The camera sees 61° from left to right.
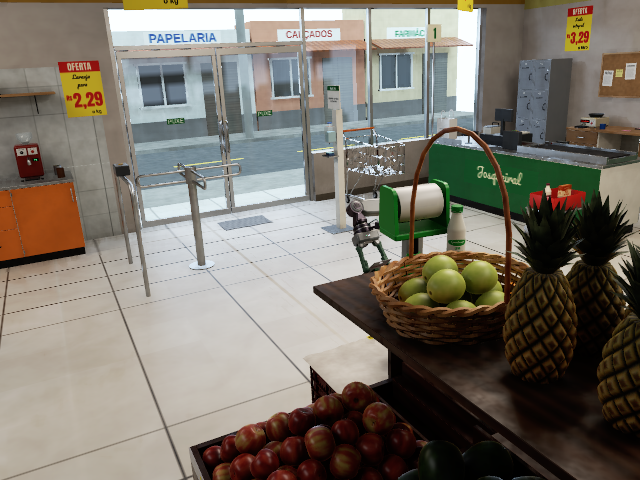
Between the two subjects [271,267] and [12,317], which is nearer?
[12,317]

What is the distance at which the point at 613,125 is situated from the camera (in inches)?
303.21

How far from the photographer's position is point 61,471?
2717 mm

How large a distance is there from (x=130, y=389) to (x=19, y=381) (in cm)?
79.7

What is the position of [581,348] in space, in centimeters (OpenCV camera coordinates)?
(54.7, 22.7, 113.2)

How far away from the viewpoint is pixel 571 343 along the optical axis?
3.393 feet

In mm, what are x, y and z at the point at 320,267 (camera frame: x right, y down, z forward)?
(5, 269, 5285)

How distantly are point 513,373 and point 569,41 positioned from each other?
8.39 metres

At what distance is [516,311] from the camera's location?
1041 millimetres

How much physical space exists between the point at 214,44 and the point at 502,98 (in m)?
4.88

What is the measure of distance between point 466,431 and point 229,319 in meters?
3.00

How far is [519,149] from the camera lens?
6316 millimetres

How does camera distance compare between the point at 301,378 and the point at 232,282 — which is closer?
the point at 301,378

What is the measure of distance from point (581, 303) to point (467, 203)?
6.28 meters

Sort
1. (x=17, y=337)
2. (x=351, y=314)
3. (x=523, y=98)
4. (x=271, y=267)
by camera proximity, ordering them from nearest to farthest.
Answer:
1. (x=351, y=314)
2. (x=17, y=337)
3. (x=271, y=267)
4. (x=523, y=98)

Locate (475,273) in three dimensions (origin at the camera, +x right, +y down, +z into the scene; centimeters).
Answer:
(36.8, 7.9, 128.2)

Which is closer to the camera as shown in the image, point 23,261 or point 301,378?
point 301,378

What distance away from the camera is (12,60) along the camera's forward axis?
5745 mm

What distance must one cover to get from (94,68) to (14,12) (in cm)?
90.4

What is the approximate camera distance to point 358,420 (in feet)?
4.62

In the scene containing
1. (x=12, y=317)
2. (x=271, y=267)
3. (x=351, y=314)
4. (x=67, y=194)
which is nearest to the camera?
(x=351, y=314)

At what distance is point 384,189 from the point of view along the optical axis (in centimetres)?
156.8

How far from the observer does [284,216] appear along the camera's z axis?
7.15 m
